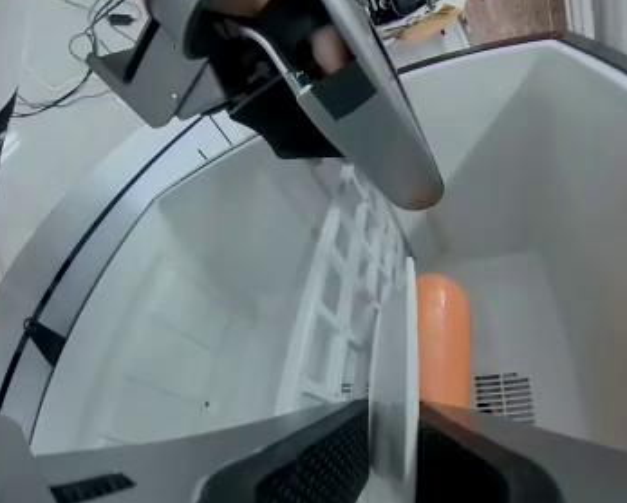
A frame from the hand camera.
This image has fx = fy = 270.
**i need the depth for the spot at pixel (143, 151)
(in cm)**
38.2

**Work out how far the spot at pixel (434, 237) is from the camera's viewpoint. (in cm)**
25.9

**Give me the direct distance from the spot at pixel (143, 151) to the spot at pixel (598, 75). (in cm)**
49.6

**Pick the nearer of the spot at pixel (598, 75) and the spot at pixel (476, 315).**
spot at pixel (598, 75)

